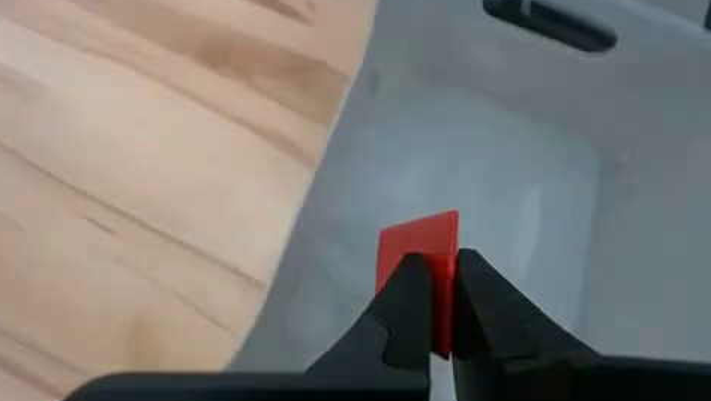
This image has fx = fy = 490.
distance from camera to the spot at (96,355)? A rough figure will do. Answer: Approximately 20 centimeters.
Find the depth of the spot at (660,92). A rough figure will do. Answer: Approximately 19 centimeters.
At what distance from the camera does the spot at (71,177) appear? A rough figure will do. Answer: Approximately 22 centimeters.
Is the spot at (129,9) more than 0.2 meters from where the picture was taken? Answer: Yes.
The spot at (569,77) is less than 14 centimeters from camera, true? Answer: No.
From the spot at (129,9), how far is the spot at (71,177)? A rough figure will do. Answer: Approximately 9 centimeters.
